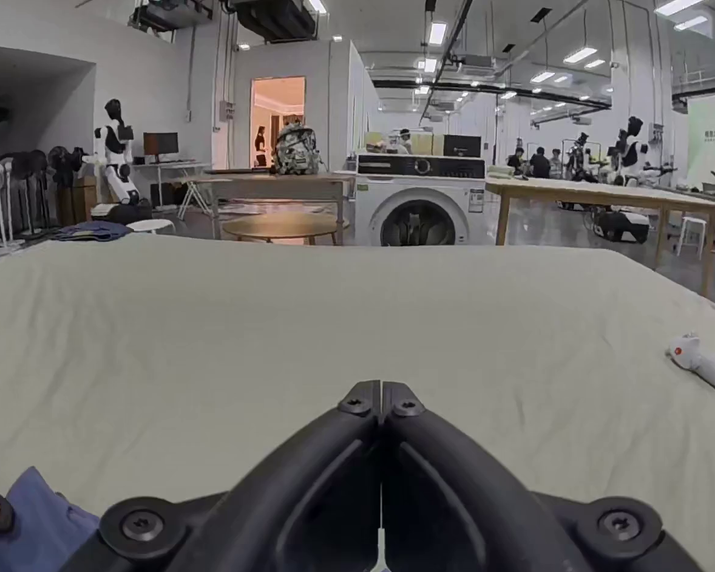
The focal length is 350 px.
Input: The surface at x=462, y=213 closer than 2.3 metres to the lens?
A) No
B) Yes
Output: B
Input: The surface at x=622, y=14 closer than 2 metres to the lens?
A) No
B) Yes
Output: A
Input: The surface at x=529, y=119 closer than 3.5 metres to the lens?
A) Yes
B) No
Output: B
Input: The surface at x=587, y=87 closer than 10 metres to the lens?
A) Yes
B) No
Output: A
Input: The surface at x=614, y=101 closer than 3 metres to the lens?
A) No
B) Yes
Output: A
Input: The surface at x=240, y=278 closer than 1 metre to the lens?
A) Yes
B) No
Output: A
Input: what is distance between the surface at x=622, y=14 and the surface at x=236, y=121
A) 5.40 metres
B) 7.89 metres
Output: B
